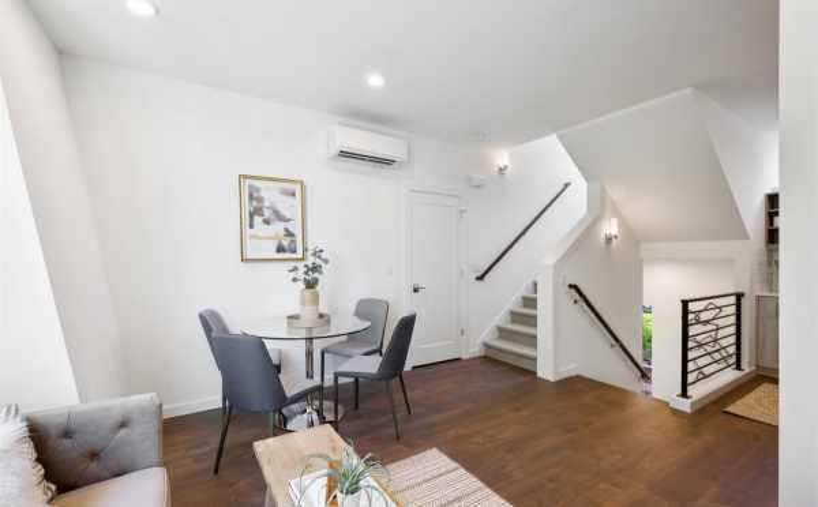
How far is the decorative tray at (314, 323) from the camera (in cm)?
271.9
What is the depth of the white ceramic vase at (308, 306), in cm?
279.7
